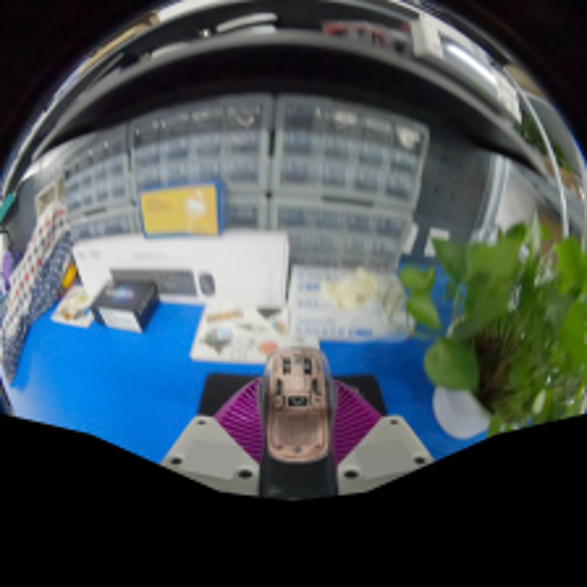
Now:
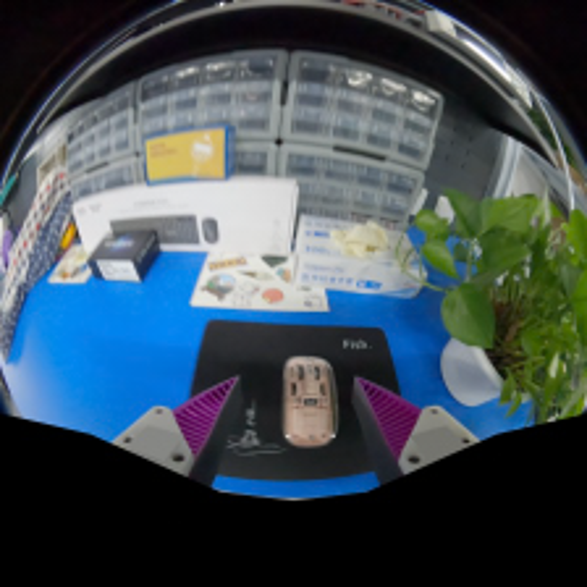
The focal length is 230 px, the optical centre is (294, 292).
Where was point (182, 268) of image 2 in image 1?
[181, 320]
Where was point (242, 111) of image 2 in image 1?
[232, 163]
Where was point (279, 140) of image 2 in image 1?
[268, 193]
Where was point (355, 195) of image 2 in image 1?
[345, 242]
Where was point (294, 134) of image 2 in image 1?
[284, 187]
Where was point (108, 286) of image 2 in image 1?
[111, 333]
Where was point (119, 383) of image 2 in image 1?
[126, 427]
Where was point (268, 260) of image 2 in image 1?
[263, 312]
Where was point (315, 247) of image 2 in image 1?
[307, 301]
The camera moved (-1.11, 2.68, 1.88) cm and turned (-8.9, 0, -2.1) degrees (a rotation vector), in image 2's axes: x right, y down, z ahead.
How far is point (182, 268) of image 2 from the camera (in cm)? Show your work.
In image 1: (181, 320)
Lens distortion: too large to triangulate
Depth by eye: about 38.2 cm
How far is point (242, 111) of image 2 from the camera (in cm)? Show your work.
In image 1: (232, 163)
Lens distortion: too large to triangulate
Depth by eye: about 28.5 cm
